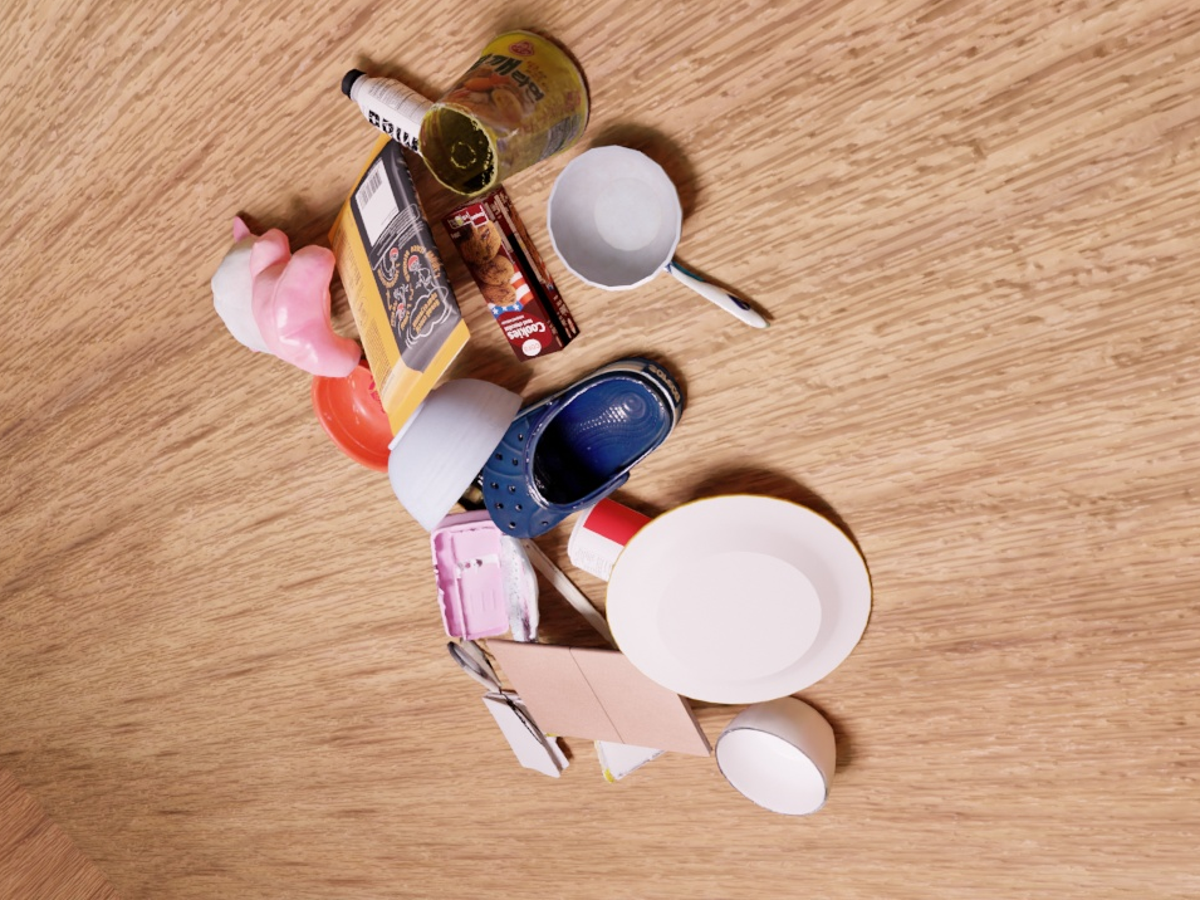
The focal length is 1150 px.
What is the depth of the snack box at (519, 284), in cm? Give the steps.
Endpoints: (471, 202), (552, 352)
Real size ≈ 14.5 cm
Size in pixels = √((552 − 471)² + (352 − 202)²) = 170 px
Distance = focal length × real size ÷ size in pixels = 1150 × 14.5 ÷ 170 = 98.1 cm
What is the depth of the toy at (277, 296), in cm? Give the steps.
Endpoints: (210, 286), (359, 346)
Real size ≈ 15.1 cm
Size in pixels = √((359 − 210)² + (346 − 286)²) = 161 px
Distance = focal length × real size ÷ size in pixels = 1150 × 15.1 ÷ 161 = 107.9 cm
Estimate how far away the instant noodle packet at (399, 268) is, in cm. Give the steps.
Endpoints: (383, 140), (397, 432)
Real size ≈ 25.1 cm
Size in pixels = √((397 − 383)² + (432 − 140)²) = 292 px
Distance = focal length × real size ÷ size in pixels = 1150 × 25.1 ÷ 292 = 98.9 cm
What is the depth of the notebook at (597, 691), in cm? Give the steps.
Endpoints: (486, 643), (710, 752)
Real size ≈ 24.8 cm
Size in pixels = √((710 − 486)² + (752 − 643)²) = 249 px
Distance = focal length × real size ÷ size in pixels = 1150 × 24.8 ÷ 249 = 114.5 cm
